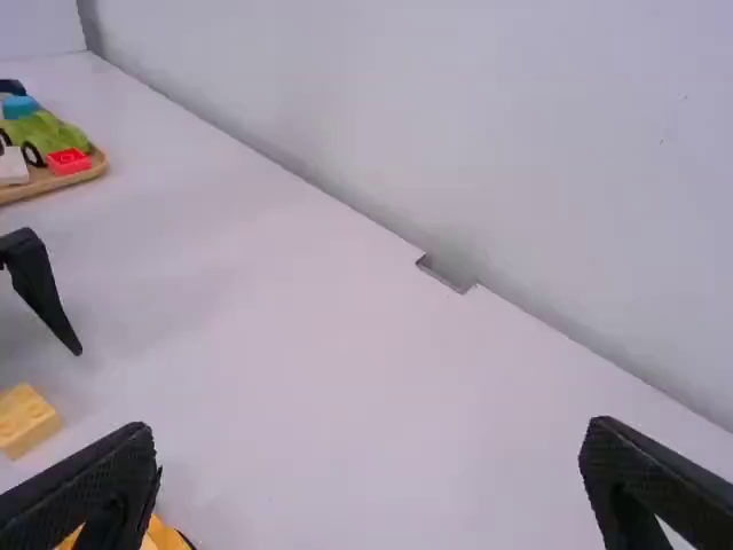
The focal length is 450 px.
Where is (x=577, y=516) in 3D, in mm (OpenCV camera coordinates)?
(149, 168, 317)

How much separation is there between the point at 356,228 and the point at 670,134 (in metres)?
0.313

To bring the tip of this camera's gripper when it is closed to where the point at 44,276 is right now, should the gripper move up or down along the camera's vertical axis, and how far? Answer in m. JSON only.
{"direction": "up", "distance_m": 0.037}

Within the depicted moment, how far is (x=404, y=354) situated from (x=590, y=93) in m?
0.269

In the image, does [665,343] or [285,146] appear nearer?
[665,343]

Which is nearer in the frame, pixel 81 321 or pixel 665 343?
pixel 81 321

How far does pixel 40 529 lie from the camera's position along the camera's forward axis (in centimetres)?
6.3

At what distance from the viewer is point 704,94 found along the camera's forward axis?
1.062ft

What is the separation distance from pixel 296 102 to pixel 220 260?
24.8 cm

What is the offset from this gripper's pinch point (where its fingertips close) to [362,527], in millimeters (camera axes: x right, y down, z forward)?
(-4, 124, 191)

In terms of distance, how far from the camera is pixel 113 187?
50.3 cm

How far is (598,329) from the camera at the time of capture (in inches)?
17.86

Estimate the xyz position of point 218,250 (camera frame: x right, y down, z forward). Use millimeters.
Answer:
(-152, -30, 457)

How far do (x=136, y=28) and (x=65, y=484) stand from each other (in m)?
0.839

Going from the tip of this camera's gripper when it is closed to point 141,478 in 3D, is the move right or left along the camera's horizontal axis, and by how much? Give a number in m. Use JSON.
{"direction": "left", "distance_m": 0.046}

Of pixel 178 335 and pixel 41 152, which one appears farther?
pixel 41 152

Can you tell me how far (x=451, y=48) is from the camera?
0.422 m

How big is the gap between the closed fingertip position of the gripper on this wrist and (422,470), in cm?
25.2

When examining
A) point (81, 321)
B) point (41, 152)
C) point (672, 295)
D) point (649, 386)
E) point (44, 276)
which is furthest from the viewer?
point (41, 152)

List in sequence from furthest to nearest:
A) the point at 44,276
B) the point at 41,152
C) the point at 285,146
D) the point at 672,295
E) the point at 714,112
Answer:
the point at 285,146 → the point at 41,152 → the point at 672,295 → the point at 714,112 → the point at 44,276

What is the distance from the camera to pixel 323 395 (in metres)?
0.353

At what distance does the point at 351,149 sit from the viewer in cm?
55.0

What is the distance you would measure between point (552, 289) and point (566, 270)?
0.027m

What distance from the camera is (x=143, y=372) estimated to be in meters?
0.339

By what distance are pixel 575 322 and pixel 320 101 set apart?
388 mm

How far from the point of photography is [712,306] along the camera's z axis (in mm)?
380

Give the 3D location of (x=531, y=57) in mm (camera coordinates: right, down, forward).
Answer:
(141, -191, 383)
